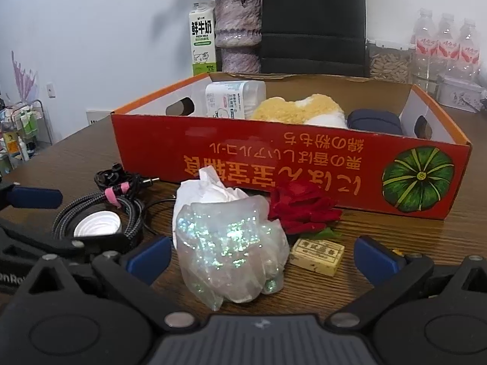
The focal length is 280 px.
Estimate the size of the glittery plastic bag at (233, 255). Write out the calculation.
Physical span ≈ 5.4 cm
Edges: (220, 202), (246, 302)
Span in the image = √((246 - 220)² + (302 - 202)²) = 103 px
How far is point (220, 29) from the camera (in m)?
0.676
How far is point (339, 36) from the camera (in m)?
0.584
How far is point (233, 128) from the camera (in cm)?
21.9
